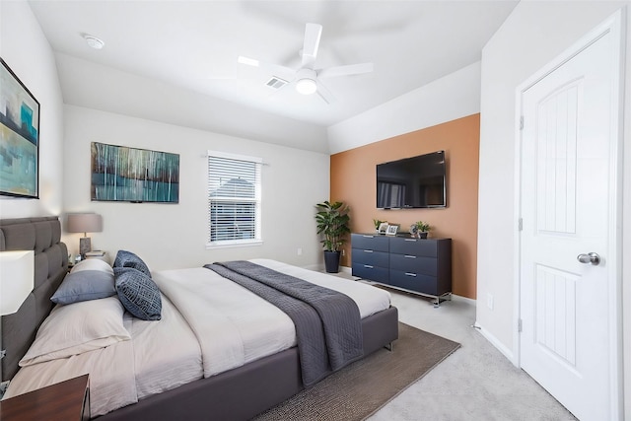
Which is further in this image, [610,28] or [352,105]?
[352,105]

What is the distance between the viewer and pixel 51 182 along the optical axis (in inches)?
104

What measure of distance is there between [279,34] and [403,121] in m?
2.50

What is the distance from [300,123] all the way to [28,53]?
11.5 ft

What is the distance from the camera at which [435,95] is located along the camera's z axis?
141 inches

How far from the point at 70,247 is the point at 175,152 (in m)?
1.75

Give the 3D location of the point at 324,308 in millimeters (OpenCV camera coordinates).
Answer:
(66, 693, 1899)

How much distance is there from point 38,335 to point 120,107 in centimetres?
313

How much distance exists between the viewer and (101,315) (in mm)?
1419

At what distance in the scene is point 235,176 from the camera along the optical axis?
4.65 meters

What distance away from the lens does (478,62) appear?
3.01m

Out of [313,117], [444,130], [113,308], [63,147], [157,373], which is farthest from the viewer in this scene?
[313,117]

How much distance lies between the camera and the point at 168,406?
1278 mm

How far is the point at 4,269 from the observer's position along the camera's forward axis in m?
0.73

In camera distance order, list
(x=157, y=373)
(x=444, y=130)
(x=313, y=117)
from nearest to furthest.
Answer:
(x=157, y=373) < (x=444, y=130) < (x=313, y=117)

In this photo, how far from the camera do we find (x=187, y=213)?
13.4ft

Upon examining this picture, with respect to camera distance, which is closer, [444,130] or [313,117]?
[444,130]

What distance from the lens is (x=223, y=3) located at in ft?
7.09

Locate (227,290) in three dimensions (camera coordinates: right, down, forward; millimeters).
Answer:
(-755, 684, 2291)

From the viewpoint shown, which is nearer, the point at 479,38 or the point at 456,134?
the point at 479,38

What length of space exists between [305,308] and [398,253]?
247 cm

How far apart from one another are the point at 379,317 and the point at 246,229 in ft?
10.6

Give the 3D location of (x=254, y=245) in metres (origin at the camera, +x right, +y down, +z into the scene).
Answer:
(-1.09, 0.64, 4.81)
